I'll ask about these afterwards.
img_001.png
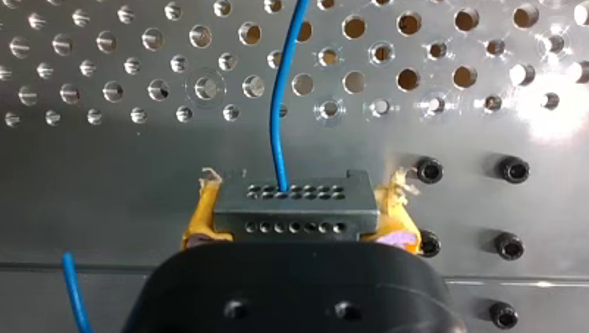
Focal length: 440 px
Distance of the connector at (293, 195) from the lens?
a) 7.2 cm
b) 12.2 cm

b) 12.2 cm

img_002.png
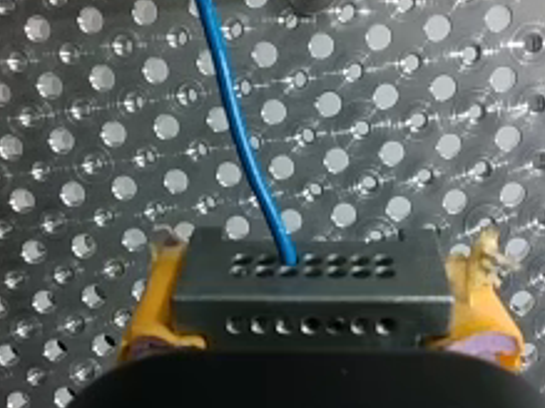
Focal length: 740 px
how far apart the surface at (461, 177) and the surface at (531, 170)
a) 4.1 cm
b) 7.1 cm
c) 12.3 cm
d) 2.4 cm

d) 2.4 cm

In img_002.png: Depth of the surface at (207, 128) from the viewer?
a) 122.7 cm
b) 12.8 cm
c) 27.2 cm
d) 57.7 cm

c) 27.2 cm

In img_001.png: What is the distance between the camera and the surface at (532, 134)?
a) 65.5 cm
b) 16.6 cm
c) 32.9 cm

b) 16.6 cm

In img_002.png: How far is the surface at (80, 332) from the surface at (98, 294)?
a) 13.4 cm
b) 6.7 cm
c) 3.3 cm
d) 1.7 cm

d) 1.7 cm

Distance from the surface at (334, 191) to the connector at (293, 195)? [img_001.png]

1.3 cm.

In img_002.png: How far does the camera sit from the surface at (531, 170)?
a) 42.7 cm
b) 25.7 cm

b) 25.7 cm

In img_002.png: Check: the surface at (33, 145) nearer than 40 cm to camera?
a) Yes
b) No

a) Yes

